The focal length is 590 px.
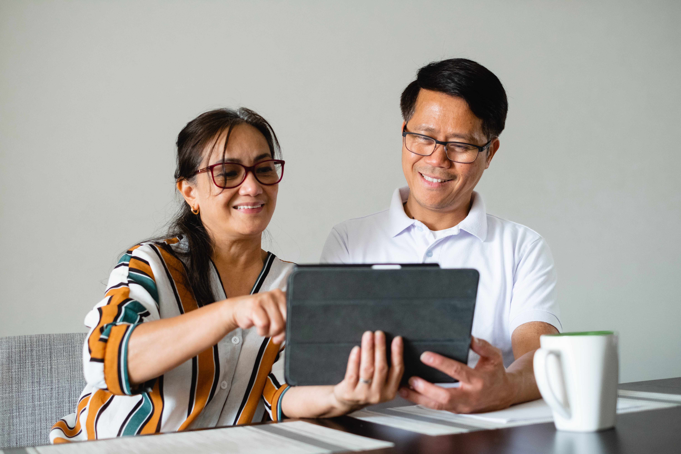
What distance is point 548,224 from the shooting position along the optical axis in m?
3.78

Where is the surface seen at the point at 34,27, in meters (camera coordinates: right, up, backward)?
(-1.38, 0.90, -2.66)

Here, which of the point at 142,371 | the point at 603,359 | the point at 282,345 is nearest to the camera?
the point at 603,359

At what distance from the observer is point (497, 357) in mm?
1087

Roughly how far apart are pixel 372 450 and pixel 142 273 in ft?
2.38

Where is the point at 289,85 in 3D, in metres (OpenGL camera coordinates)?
(-0.28, 0.76, -3.19)

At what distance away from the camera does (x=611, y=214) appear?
12.8 feet

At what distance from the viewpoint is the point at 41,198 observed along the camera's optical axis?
268cm

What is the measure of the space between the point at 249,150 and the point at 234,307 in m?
0.57

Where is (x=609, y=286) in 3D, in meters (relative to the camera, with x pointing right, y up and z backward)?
(1.78, -0.39, -3.89)

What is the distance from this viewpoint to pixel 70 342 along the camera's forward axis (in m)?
1.42

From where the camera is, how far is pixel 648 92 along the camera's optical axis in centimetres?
399

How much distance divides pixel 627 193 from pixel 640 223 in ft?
0.74

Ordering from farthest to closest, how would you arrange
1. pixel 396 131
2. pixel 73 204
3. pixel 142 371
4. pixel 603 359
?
1. pixel 396 131
2. pixel 73 204
3. pixel 142 371
4. pixel 603 359

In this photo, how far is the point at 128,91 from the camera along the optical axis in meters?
2.85

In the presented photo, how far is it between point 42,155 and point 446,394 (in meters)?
2.37

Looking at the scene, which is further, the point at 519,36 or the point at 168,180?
the point at 519,36

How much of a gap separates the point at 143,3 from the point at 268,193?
6.27 ft

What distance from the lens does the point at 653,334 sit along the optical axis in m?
4.00

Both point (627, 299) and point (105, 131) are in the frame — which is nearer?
point (105, 131)

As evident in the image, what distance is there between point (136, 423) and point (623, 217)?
3.59 metres

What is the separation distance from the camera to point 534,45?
378 centimetres

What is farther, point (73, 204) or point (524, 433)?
point (73, 204)
